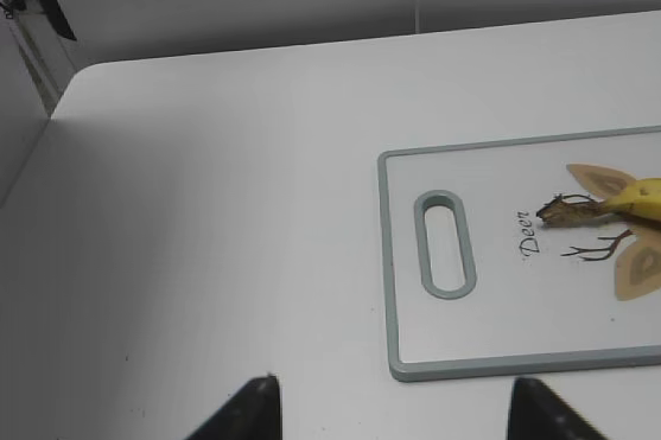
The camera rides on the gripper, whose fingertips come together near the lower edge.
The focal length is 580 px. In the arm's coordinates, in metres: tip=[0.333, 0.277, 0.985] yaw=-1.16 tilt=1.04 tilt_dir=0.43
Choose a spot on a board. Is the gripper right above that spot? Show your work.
Board: pixel (510, 321)
Going straight down, the gripper lands: below the picture
Gap right in the picture ≈ 0.079 m
Gap up in the picture ≈ 0.173 m
Picture right, in the arm's axes = (cos(yaw), sin(yaw)) = (cos(-1.16), sin(-1.16)) = (0.399, -0.917)
Picture up, in the arm's axes = (-sin(yaw), cos(yaw)) = (0.917, 0.399)
Move = gap right × picture right + gap up × picture up = 0.079 × (0.399, -0.917) + 0.173 × (0.917, 0.399) = (0.190, -0.003) m
New position = tip + move = (0.333, 0.277) + (0.190, -0.003) = (0.523, 0.274) m
Length of the move = √(0.190² + (-0.003)²) = 0.190 m
Lined up (within 0.02 m)? 0.190 ≥ 0.02, so no
